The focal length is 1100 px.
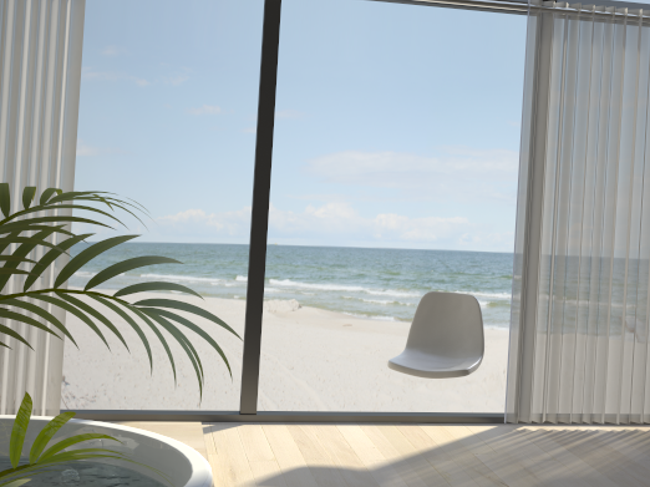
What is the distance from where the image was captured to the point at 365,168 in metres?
15.6

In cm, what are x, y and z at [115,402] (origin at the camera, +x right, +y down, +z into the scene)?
(-283, 214, 1539)

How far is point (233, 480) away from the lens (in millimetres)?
4343

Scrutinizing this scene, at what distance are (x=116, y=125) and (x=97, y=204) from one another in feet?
3.62

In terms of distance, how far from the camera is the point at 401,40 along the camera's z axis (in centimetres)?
1548

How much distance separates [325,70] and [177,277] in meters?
3.54

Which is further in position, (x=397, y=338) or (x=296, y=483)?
(x=397, y=338)

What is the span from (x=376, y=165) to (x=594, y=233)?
10235 mm

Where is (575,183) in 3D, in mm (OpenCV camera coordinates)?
(1242, -294, 5382)

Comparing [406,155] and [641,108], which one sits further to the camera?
[406,155]

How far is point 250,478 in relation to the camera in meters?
4.37

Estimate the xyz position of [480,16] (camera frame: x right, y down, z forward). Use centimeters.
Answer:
(220, -322, 1541)

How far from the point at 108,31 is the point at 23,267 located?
10.5 m

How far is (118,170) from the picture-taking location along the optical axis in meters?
15.2

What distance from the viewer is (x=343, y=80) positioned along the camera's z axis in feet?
50.9

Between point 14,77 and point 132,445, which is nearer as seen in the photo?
point 132,445

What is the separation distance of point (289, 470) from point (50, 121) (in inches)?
73.5

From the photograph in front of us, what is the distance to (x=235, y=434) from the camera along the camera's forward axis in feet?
16.6

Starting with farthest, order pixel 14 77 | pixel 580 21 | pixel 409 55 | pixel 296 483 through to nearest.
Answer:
pixel 409 55
pixel 580 21
pixel 14 77
pixel 296 483

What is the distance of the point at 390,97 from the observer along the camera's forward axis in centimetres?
1553

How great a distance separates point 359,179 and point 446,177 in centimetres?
124

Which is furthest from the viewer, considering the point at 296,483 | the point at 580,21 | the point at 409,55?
the point at 409,55

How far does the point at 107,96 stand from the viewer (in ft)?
49.3
